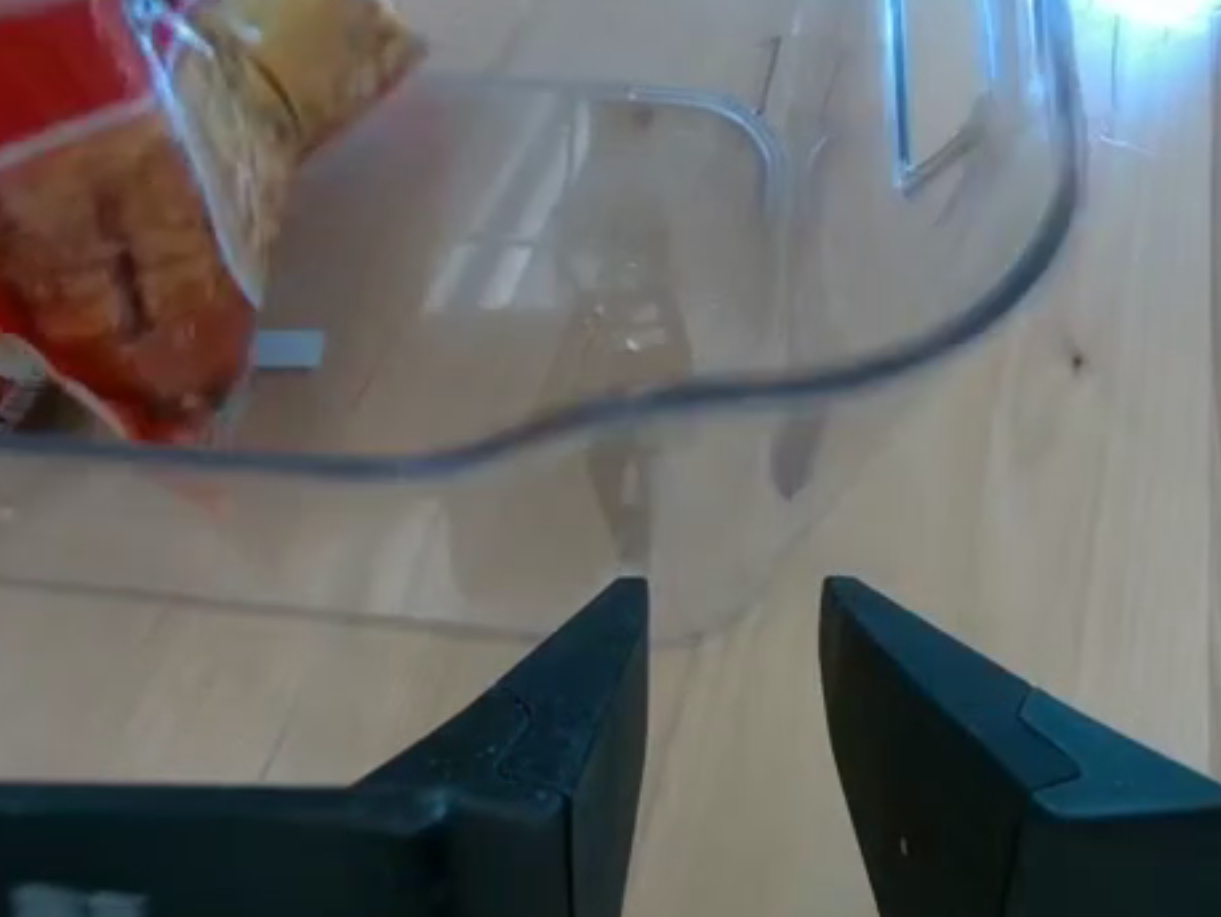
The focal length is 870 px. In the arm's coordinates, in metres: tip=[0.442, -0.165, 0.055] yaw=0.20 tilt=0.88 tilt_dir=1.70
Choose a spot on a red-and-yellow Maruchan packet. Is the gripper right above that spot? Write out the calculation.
Red-and-yellow Maruchan packet: pixel (59, 126)
Where the gripper would land: (683, 720)
Error right in the image: about -0.091 m
Error up in the image: about 0.058 m
Image right, in the arm's axes = (cos(yaw), sin(yaw)) = (cos(0.20), sin(0.20)) = (0.980, 0.199)
Image up, in the arm's axes = (-sin(yaw), cos(yaw)) = (-0.199, 0.980)
Move = error right * image right + error up * image up = -0.091 * (0.980, 0.199) + 0.058 * (-0.199, 0.980) = (-0.101, 0.039) m
Target = tip + move = (0.442, -0.165) + (-0.101, 0.039) = (0.341, -0.126) m
Length of the move = sqrt((-0.101)^2 + 0.039^2) = 0.108 m
Lined up (within 0.02 m)? 0.108 >= 0.02, so no
